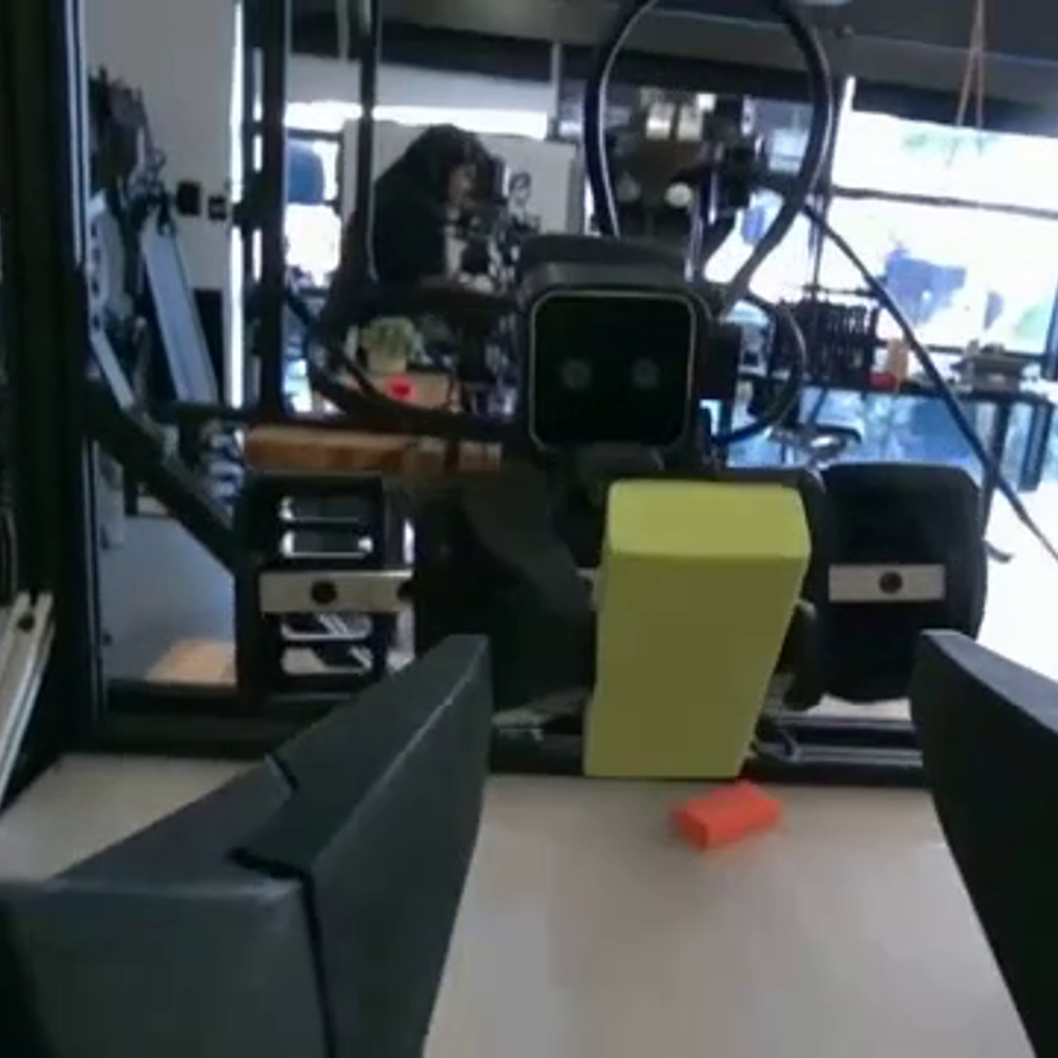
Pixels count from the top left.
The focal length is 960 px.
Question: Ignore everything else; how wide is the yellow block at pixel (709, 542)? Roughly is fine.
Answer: Looks like 3 centimeters.

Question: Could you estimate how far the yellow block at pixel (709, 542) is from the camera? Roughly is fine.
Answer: 14 centimeters from the camera.

